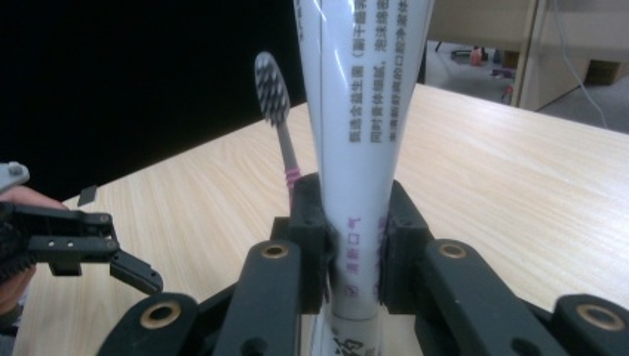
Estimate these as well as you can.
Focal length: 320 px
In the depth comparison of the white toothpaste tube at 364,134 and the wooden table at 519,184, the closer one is the white toothpaste tube.
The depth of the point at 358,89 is 6.2 centimetres.
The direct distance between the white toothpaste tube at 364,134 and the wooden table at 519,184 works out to 31.3 centimetres.
